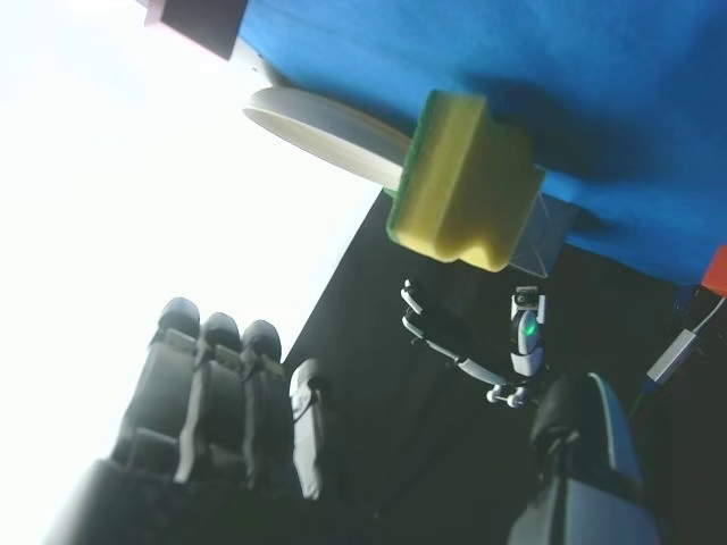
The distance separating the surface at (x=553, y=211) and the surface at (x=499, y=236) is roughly twelve centimetres.
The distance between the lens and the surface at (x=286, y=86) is thirty-one centimetres.
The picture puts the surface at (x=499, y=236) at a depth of twenty-two centimetres.
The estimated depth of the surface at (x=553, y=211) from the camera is thirty centimetres.
